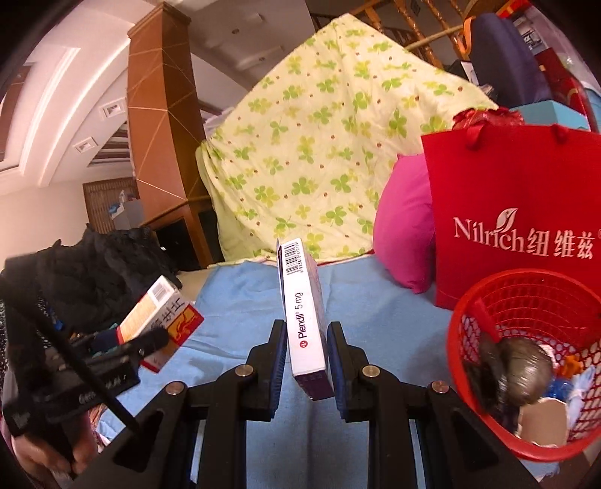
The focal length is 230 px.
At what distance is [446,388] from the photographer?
60 mm

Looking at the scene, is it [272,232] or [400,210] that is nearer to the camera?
[400,210]

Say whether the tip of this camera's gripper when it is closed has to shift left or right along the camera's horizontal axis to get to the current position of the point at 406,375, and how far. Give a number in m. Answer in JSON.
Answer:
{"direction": "right", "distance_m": 0.151}

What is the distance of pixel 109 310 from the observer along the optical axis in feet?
1.95

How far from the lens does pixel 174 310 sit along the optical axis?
18.3 cm

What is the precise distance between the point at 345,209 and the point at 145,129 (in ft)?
4.33

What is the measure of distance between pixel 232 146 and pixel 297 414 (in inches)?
51.95

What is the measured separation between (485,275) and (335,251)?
2.408ft

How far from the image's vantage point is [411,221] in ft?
1.63

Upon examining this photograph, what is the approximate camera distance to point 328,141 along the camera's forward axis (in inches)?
40.97

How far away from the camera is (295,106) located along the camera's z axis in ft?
3.38

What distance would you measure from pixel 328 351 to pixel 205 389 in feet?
0.19

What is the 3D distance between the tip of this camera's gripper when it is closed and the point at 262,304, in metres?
0.58

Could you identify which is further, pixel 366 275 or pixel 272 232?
pixel 272 232

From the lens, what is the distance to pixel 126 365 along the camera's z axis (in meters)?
0.10

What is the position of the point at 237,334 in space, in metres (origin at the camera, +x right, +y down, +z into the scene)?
(-0.171, 0.178, 0.554)

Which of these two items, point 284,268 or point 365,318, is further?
point 365,318

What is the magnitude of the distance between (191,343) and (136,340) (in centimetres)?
47.7

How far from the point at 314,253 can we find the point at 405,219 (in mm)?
545

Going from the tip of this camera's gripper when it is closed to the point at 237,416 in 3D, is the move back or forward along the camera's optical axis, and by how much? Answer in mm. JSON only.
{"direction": "back", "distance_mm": 75}

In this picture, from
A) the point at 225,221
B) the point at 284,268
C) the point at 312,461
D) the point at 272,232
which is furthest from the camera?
the point at 225,221

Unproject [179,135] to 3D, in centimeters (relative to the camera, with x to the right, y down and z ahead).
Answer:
(-73.0, -75.7, 105.2)

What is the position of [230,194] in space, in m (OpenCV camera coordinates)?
(-0.394, -0.376, 1.153)

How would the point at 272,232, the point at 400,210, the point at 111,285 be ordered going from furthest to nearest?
the point at 272,232 → the point at 111,285 → the point at 400,210

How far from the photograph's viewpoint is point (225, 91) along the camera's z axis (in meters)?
2.85

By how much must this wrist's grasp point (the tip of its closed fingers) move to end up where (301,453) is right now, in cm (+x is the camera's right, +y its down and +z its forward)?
(-0.5, 19.6, 8.5)

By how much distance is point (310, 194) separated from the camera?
1125mm
